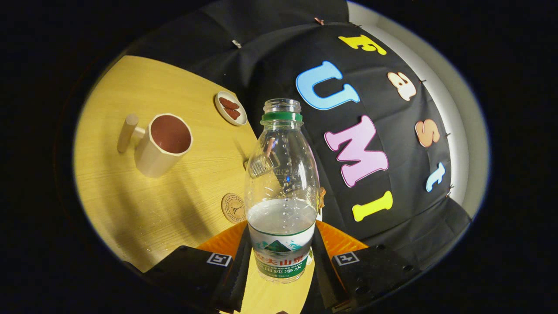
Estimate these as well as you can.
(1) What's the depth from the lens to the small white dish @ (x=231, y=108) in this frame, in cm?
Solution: Approx. 63.5 cm.
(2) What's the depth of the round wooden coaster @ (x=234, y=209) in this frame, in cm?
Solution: Approx. 35.7 cm.
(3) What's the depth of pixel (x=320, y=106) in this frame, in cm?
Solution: Approx. 66.0 cm.
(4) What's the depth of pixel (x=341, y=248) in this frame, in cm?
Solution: Approx. 8.2 cm.
